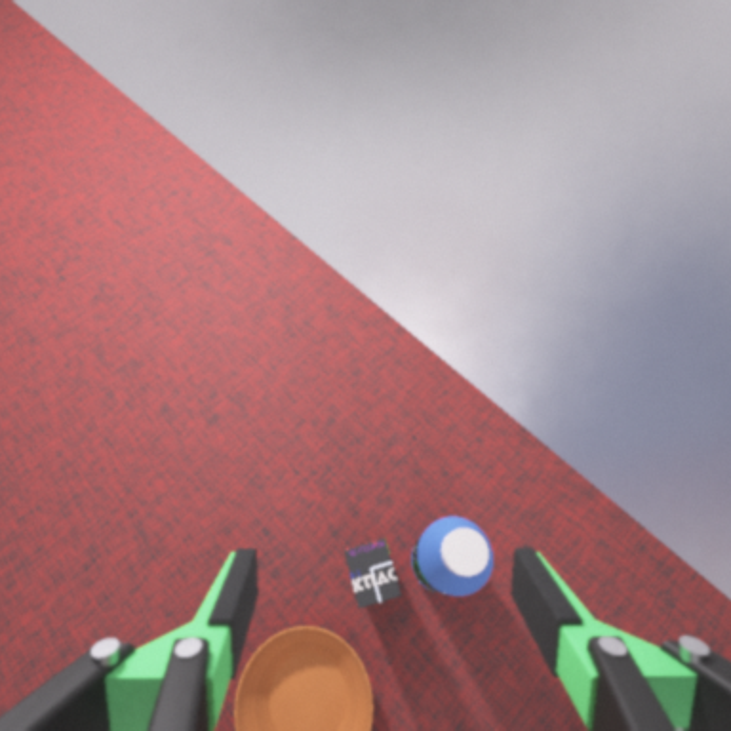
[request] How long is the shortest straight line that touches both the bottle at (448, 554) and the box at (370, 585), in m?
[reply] 0.020 m
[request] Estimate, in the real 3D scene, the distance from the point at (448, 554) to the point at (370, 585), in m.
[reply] 0.069 m
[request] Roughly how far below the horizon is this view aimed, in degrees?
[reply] 65°
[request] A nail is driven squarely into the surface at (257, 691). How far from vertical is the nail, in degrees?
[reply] 48°
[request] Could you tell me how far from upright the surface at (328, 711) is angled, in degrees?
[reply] 90°
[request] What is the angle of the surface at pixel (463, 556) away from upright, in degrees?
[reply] 90°
